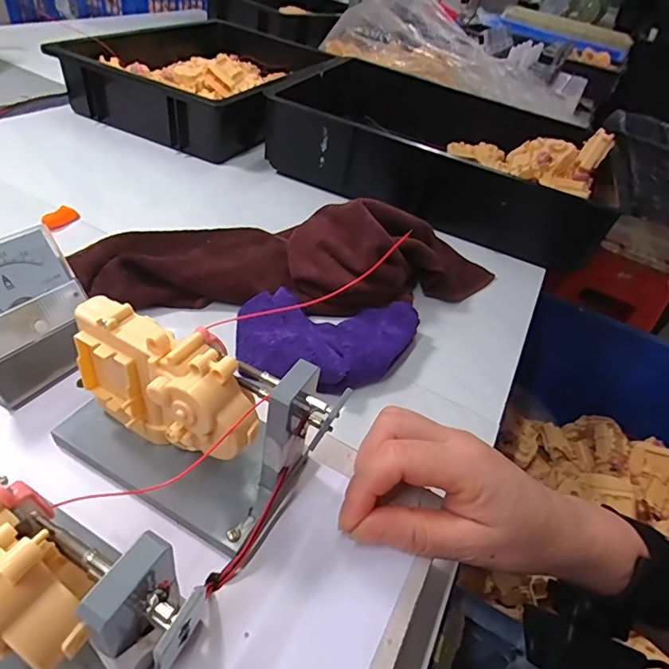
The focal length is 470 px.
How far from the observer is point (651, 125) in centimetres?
206.4

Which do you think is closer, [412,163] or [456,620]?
[456,620]

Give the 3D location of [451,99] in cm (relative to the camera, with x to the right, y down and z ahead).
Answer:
(21.9, -43.8, 86.9)

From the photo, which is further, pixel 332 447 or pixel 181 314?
pixel 181 314

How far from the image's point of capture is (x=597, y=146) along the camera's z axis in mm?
705

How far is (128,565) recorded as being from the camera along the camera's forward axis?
137 mm

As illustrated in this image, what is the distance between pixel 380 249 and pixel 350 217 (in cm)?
4.7

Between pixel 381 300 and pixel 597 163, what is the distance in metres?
0.470

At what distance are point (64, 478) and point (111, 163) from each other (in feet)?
1.779

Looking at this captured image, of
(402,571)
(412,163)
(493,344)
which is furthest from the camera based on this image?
(412,163)

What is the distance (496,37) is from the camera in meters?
1.417

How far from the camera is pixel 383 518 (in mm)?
231

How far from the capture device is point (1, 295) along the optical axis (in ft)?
0.816

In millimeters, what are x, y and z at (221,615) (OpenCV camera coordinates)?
(-49, 123, 204)

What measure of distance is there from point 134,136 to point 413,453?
0.697 m

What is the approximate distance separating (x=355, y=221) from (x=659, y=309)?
4.364 ft

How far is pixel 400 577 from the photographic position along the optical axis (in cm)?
23.0

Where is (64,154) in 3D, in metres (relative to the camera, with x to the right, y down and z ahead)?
(-0.372, -0.248, 0.643)

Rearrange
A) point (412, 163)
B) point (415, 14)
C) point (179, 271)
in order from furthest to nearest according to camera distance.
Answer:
point (415, 14)
point (412, 163)
point (179, 271)

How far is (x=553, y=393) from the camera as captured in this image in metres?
0.818

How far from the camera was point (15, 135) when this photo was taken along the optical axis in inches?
25.70

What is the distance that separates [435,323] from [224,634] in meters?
0.372

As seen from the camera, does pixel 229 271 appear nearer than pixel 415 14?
Yes
